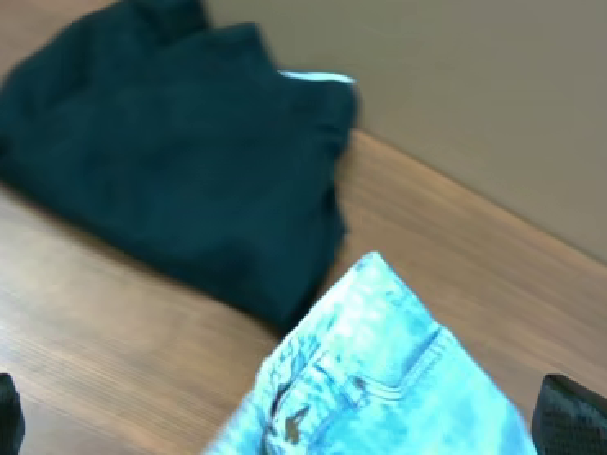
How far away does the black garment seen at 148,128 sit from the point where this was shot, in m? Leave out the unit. 0.42
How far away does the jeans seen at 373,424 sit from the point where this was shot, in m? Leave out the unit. 0.40
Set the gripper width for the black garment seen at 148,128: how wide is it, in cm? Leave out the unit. 29
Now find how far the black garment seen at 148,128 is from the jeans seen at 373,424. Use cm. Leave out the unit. 29
